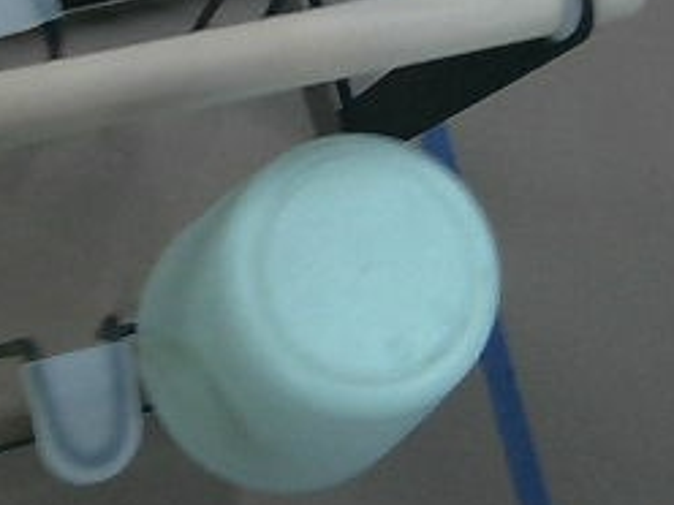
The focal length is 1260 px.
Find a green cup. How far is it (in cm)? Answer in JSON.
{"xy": [324, 313], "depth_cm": 25.1}
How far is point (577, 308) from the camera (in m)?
0.421
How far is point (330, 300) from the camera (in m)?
0.252
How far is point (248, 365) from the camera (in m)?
0.253
